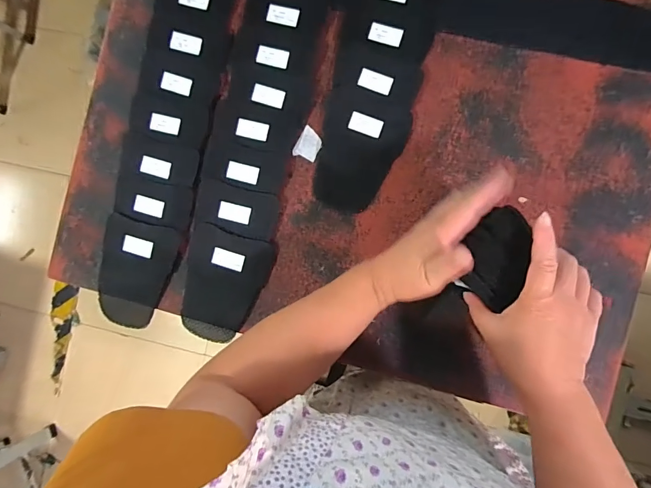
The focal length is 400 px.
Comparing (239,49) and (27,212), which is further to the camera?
(27,212)

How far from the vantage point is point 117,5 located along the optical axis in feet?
1.694

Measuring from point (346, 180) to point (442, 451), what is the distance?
0.304 metres

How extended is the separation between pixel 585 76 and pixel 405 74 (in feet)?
0.681

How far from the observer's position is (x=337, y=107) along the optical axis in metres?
0.484

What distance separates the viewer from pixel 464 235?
37.5 centimetres

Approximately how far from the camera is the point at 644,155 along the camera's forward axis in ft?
1.481

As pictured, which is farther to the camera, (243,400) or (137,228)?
(137,228)

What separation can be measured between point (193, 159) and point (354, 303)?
27.9cm

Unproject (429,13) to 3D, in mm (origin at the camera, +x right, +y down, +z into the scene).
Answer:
(125, -278, 480)

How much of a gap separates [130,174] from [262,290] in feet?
0.732

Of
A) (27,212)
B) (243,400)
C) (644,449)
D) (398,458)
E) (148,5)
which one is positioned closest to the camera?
(398,458)

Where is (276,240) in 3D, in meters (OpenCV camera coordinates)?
(-0.061, -0.005, 0.497)

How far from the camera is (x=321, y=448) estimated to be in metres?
0.283

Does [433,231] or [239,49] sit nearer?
[433,231]

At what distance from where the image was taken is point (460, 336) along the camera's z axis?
0.464 m

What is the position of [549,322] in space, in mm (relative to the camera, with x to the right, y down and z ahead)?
(193, 68, 343)

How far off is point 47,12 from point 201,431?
174.4 centimetres

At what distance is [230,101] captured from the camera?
1.626 ft

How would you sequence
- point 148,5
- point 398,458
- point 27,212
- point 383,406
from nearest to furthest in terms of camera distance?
point 398,458, point 383,406, point 148,5, point 27,212

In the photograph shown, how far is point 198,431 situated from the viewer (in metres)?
0.279

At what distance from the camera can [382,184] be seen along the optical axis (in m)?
0.486

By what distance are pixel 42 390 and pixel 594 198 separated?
1.737 m
